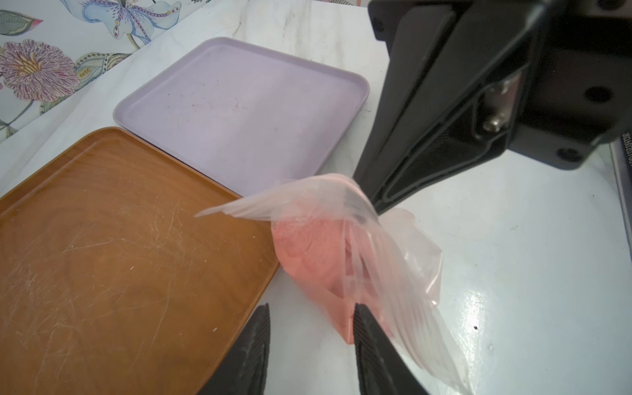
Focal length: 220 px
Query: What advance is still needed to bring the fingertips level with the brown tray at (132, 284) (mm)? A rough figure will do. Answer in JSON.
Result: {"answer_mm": 77}
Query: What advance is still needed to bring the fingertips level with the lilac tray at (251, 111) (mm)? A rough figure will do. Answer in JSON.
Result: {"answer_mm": 246}
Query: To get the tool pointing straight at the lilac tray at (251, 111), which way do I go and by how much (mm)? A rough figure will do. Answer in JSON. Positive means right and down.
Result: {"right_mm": -82, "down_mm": -45}
